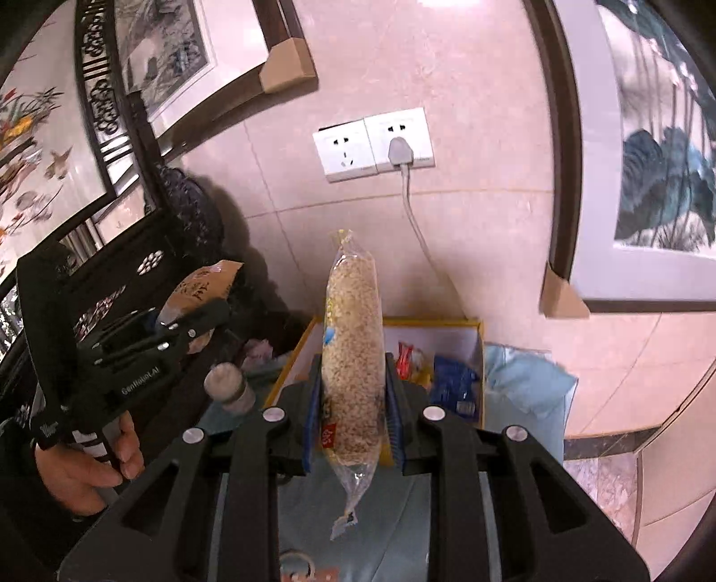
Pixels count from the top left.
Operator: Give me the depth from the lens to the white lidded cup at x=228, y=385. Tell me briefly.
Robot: About 0.438 meters from the camera.
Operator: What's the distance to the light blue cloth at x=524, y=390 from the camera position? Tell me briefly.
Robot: Its depth is about 0.406 meters.
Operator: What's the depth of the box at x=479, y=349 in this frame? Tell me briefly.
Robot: Looks like 0.410 meters.
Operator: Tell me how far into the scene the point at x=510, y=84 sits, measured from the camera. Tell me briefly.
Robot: About 0.220 meters.
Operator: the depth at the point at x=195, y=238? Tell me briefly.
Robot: Estimated at 0.472 meters.
